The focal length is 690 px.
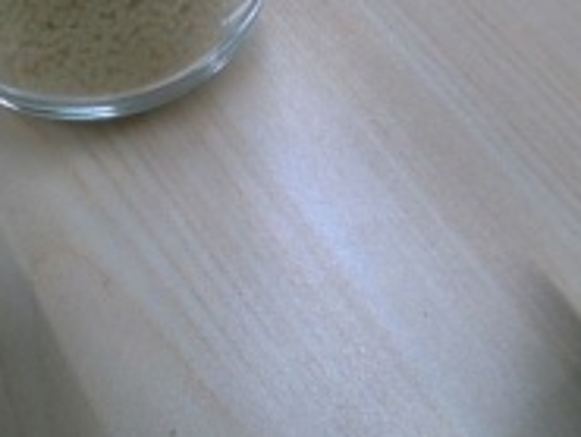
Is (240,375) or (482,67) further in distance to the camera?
(482,67)

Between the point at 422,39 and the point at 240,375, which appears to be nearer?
the point at 240,375

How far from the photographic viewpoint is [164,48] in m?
0.133

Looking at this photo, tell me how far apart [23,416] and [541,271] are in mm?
105

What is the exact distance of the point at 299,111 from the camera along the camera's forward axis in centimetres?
15.6

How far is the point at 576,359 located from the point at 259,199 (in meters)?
0.068

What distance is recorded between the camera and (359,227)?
0.478 feet

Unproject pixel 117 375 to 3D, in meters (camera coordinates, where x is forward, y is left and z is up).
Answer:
(0.126, 0.033, -0.029)

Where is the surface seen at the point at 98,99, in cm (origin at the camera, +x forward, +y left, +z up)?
(13.8, 4.0, 2.5)

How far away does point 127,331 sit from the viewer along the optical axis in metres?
0.129

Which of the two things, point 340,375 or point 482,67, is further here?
point 482,67

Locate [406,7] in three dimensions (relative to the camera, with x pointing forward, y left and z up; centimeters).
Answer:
(17.4, -2.8, 5.2)

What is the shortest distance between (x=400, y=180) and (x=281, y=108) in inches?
1.22

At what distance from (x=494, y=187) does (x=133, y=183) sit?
7.8cm

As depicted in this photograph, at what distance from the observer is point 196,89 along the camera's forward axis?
155 mm

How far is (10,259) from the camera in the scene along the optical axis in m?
0.132

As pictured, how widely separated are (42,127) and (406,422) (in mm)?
97

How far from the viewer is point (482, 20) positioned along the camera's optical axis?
175 mm

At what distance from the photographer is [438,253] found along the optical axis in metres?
0.146

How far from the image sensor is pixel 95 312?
0.427 feet

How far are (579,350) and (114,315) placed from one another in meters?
0.090
